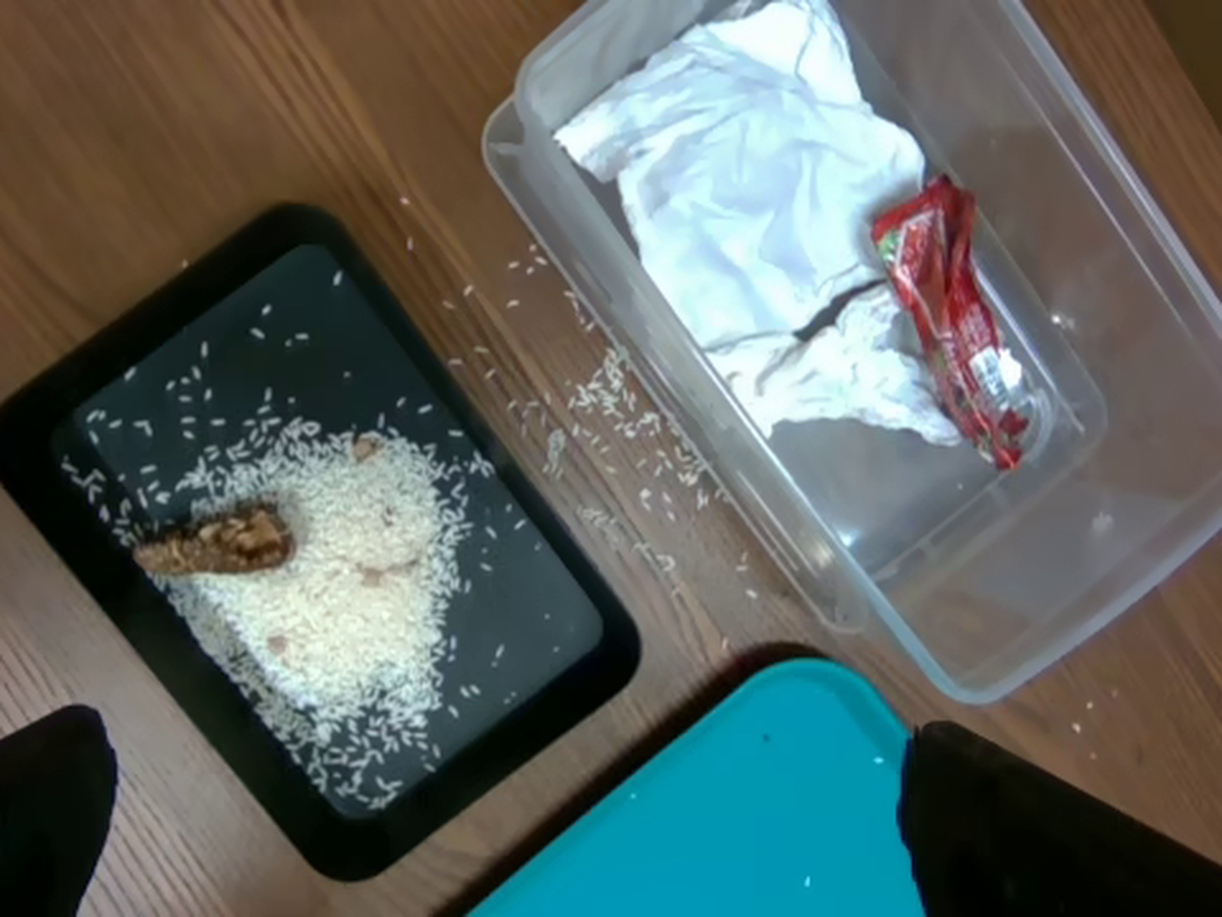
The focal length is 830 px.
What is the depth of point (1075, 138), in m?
0.331
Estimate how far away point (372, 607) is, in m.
0.406
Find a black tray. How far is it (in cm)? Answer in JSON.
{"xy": [286, 281], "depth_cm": 39.5}
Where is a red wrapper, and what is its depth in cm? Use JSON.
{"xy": [925, 230], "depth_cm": 38.2}
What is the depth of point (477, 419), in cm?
40.8
